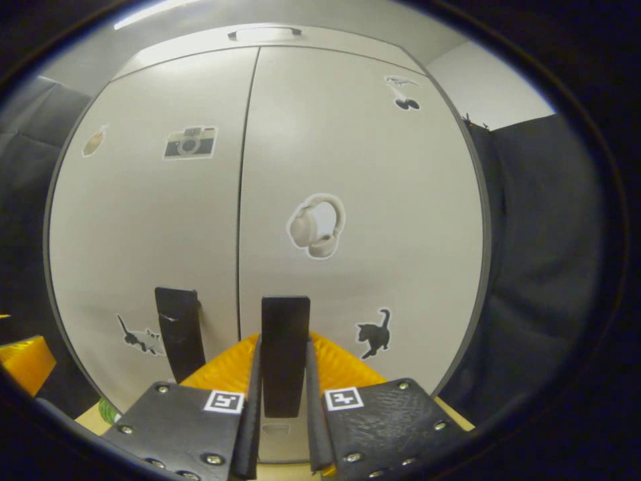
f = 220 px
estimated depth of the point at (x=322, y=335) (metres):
0.151
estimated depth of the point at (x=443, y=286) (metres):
0.173
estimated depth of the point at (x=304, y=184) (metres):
0.151
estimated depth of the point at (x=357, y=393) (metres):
0.065
